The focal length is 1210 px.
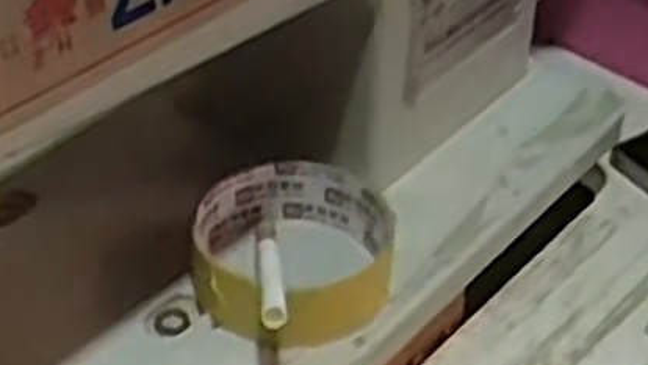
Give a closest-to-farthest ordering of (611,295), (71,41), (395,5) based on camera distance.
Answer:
(71,41), (395,5), (611,295)

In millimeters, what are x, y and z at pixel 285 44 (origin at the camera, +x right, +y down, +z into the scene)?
(-16, -58, 515)

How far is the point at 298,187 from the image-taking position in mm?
517

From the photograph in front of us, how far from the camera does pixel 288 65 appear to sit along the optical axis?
518 millimetres

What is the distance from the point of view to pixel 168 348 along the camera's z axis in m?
0.46

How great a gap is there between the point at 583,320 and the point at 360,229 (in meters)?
0.12

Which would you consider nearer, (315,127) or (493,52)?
(315,127)

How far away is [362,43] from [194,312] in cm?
12.8

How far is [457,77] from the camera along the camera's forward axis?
1.833 ft

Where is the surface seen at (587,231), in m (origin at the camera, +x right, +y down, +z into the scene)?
(0.136, 0.025, 0.625)

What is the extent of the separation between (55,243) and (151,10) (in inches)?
7.83

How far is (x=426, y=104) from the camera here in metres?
0.55

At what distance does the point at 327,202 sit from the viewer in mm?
519

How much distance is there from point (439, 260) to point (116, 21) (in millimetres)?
198

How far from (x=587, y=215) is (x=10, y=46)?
38.2cm

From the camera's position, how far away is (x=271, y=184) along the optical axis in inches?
20.45

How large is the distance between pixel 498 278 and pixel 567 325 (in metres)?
0.04

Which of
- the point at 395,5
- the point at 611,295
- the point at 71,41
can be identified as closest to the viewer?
the point at 71,41

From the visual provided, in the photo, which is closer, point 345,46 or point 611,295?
point 345,46

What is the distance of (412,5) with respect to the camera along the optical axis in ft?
1.65

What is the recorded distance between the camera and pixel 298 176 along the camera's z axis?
1.687ft

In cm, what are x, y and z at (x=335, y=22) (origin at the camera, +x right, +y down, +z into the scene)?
(0.5, -6.4, 49.2)
